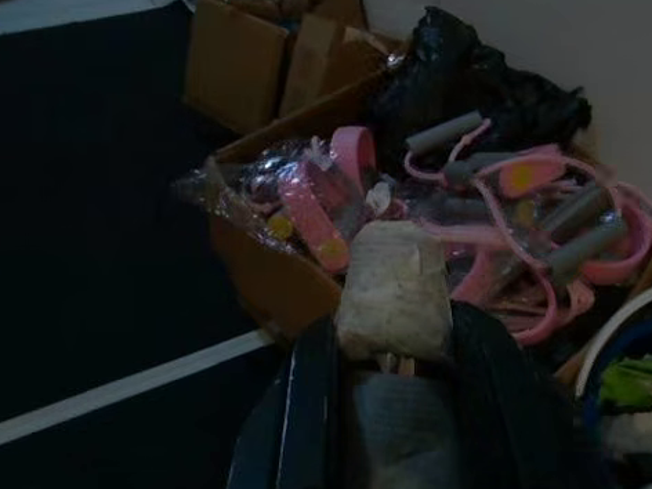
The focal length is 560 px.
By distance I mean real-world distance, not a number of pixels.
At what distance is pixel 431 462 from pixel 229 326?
93.5 centimetres

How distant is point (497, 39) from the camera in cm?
90.3

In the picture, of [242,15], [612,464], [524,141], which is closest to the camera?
[612,464]

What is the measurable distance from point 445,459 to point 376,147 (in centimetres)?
77.4

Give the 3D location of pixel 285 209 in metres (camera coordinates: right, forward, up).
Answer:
(-0.048, 0.679, 0.042)

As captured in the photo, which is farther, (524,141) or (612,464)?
(524,141)

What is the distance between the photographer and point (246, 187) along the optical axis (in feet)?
2.349

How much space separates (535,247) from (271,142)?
1.306 ft

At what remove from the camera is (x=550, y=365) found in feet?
1.998

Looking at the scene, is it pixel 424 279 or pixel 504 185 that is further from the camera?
pixel 504 185

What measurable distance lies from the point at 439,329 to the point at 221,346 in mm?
909

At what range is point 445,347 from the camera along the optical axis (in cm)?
9.3

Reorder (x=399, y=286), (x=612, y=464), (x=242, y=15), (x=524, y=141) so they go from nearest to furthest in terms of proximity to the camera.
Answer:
(x=399, y=286)
(x=612, y=464)
(x=524, y=141)
(x=242, y=15)

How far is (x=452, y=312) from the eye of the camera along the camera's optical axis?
9.8 centimetres

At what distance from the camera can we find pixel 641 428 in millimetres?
568

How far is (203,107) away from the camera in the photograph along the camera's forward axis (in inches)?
49.72

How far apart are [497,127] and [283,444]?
0.751m

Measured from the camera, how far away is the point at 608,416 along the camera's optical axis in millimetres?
582

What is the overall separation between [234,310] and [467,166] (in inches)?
20.17

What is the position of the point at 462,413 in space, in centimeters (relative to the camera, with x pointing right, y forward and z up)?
(2.1, 8.5, -2.6)

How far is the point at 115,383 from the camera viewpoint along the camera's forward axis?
92.1cm

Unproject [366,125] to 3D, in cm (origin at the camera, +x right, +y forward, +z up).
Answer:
(6.4, 88.1, 18.8)

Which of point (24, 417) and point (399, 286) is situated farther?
point (24, 417)
